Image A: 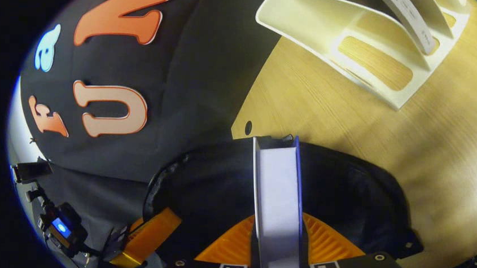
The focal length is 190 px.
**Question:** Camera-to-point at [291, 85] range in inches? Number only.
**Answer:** 17.9

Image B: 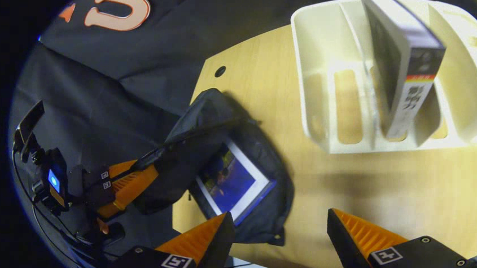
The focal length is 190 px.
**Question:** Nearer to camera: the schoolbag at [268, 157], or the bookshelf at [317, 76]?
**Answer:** bookshelf

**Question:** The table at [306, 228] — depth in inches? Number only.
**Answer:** 10.9

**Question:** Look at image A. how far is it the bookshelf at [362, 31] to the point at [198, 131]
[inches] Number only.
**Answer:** 28.4

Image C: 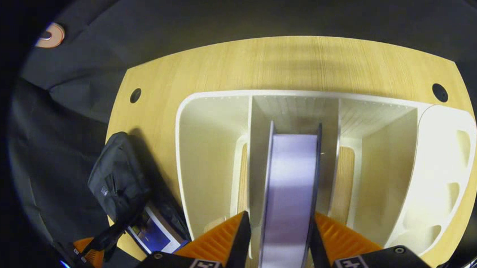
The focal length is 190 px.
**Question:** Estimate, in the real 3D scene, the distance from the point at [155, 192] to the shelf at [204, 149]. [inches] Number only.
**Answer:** 9.2

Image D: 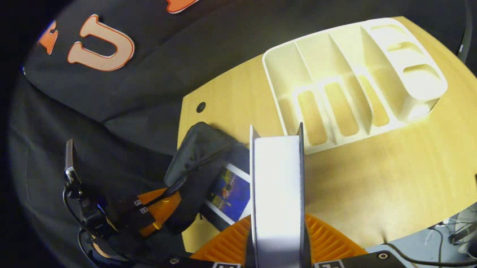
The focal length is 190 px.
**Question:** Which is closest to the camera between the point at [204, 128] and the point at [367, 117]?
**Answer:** point at [367, 117]

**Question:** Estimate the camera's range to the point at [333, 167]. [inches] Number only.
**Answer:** 14.1

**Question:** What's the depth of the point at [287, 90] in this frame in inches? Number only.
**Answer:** 18.6

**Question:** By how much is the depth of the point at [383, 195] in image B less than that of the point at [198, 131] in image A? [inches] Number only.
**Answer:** 23.3

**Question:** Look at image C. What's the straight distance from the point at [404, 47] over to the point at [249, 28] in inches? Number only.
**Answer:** 14.7

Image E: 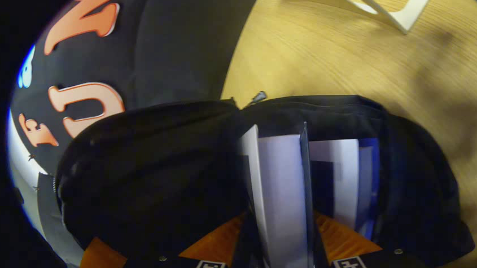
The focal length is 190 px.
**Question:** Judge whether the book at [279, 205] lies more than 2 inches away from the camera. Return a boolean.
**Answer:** true

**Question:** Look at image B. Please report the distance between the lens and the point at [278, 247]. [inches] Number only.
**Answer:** 12.1

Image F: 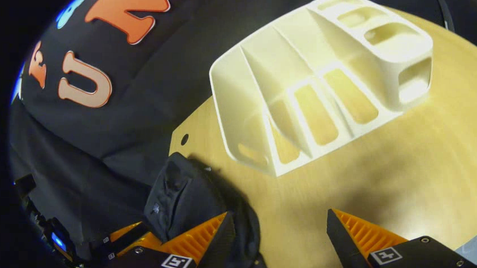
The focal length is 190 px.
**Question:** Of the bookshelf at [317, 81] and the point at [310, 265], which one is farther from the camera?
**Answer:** bookshelf at [317, 81]

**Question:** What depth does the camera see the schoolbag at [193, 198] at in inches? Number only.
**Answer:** 14.8

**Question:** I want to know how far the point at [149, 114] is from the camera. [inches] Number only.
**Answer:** 28.6

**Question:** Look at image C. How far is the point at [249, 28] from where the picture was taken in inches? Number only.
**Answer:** 13.0

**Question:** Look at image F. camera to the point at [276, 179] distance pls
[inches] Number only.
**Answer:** 12.7

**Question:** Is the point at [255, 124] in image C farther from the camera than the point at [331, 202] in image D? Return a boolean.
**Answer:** false

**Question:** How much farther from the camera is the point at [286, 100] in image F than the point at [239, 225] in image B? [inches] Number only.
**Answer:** 2.4

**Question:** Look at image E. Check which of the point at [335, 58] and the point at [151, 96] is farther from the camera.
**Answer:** point at [151, 96]

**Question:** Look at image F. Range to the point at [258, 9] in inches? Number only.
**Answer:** 15.8

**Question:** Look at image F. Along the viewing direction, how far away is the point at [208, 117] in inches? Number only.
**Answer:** 25.7

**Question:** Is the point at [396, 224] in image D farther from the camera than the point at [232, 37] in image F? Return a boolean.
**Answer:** false

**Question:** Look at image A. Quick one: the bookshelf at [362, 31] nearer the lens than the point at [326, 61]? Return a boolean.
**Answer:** false

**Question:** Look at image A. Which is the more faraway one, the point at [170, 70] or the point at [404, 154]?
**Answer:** point at [170, 70]

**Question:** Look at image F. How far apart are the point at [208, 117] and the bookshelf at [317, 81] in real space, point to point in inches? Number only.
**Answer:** 16.2

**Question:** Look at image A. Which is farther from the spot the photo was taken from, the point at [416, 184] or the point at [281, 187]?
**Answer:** point at [416, 184]

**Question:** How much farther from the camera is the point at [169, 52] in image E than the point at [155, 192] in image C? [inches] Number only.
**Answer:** 3.1

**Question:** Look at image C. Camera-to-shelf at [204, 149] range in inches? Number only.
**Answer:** 10.0

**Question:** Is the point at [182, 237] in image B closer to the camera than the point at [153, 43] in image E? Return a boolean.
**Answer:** true

